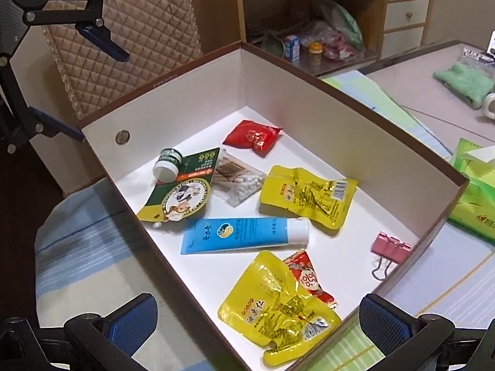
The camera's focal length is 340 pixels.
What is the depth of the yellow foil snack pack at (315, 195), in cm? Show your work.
True span: about 10.2 cm
Endpoints: (266, 177), (349, 207)
Span in the image = sqrt((349 - 266)^2 + (207 - 177)^2) = 88 px
Depth = focal length * true span / span in the image = 340 * 10.2 / 88 = 39.4 cm
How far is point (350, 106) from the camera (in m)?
0.338
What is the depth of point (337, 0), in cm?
113.0
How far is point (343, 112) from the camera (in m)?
0.353
